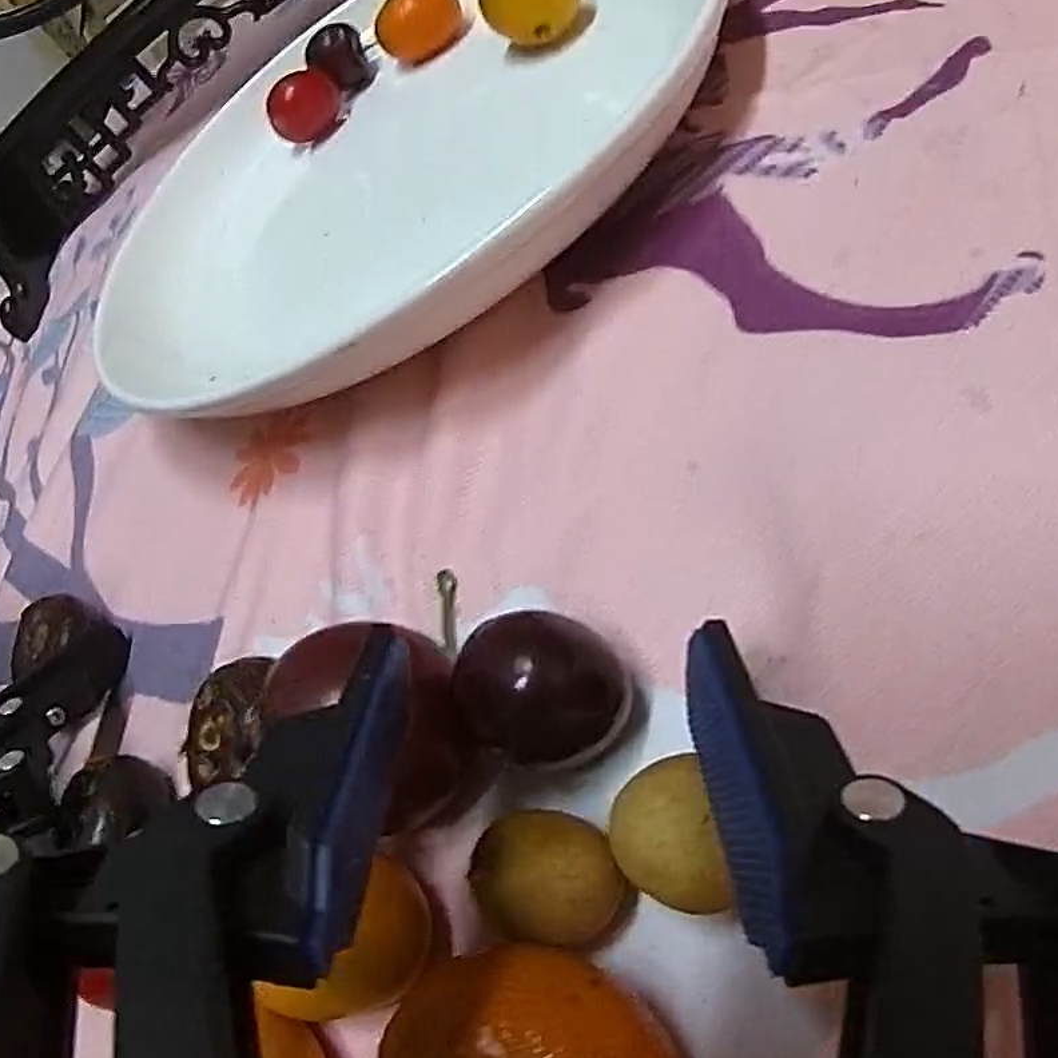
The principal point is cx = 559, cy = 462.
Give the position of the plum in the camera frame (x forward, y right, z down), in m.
(0.123, -0.001, 0.039)
